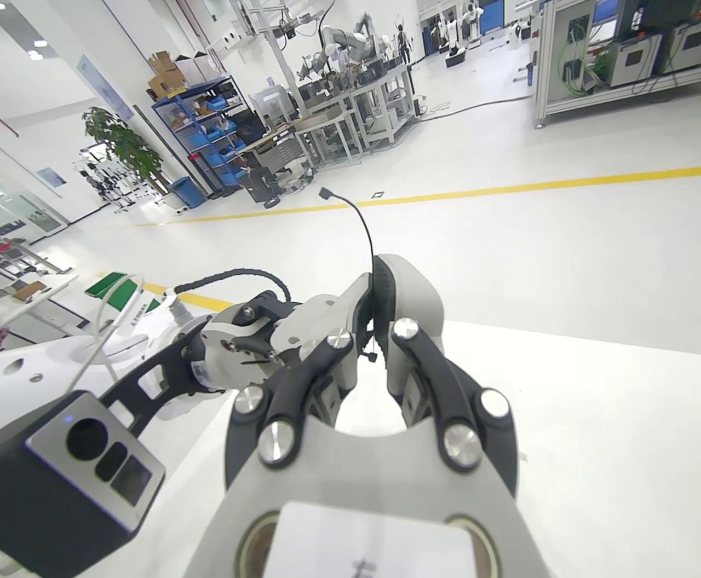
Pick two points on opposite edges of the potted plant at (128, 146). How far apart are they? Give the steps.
Physical span ≈ 59.4 cm
Opposite edges: (118, 158), (139, 135)
Span in pixels = √((139 − 118)² + (158 − 135)²) = 31 px
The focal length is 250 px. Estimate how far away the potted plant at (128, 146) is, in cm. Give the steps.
Distance from the camera = focal length × physical span / span in pixels = 250 × 59.4 / 31 = 479.0 cm
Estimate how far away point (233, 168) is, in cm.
492.4
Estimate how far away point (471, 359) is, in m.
0.405
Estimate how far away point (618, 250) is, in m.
1.209
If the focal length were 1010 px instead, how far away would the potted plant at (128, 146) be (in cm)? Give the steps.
Distance from the camera = focal length × physical span / span in pixels = 1010 × 59.4 / 31 = 1935.3 cm
